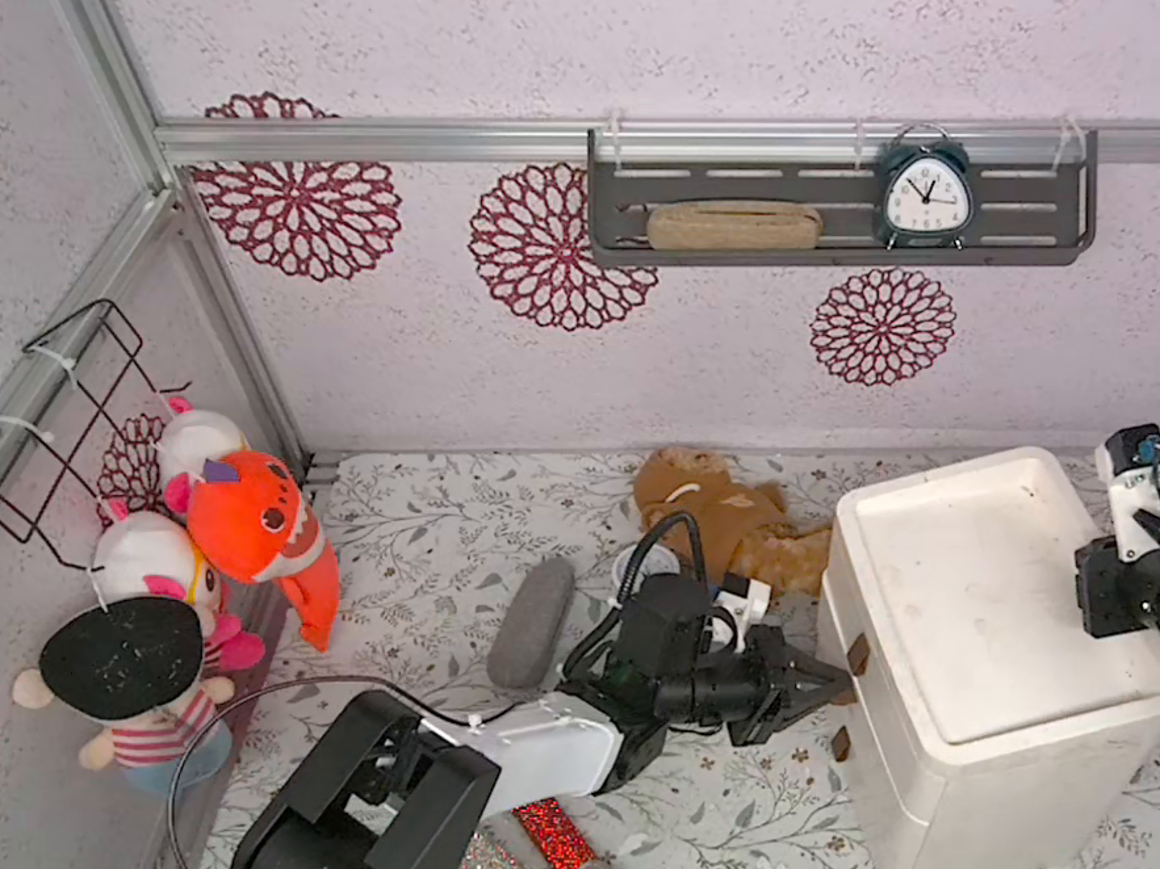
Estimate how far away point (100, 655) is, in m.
0.773
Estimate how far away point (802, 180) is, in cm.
96.1
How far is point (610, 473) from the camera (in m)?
1.228
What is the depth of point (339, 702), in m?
1.016
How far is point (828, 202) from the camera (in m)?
0.923
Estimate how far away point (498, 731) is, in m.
0.587
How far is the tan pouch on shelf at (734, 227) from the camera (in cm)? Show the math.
True span: about 16.6 cm
Edges: (644, 227), (823, 227)
Apparent span = 823 - 644 = 179 px
Focal length: about 980 px
Distance from the camera = focal length * true span / apparent span = 980 * 16.6 / 179 = 90.9 cm
